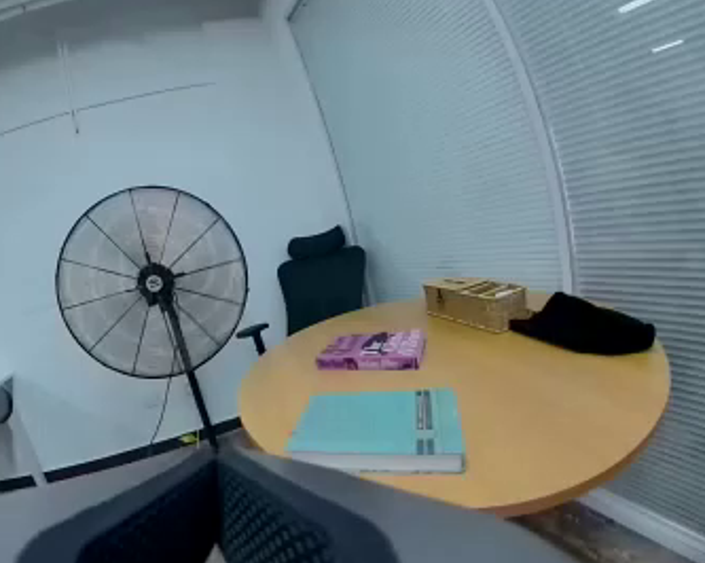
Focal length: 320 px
Query: Say the depth of the spot at pixel (41,62).
Result: 1.02m, roughly.
Query: Is the camera more than 0.5m away from the spot at pixel (164,303)?
Result: yes
Query: Please give distance of the spot at pixel (164,303) from the spot at pixel (324,193).
Result: About 1.15m, straight-line.
Query: Estimate the camera's range to the spot at pixel (456,155).
Result: It's 1.18m away.
Query: How far does the spot at pixel (276,337) lie from the point of view of this shot?
Result: 1.83m.
Query: what is distance of the spot at pixel (130,20) to the camera
Result: I'd estimate 1.29m.
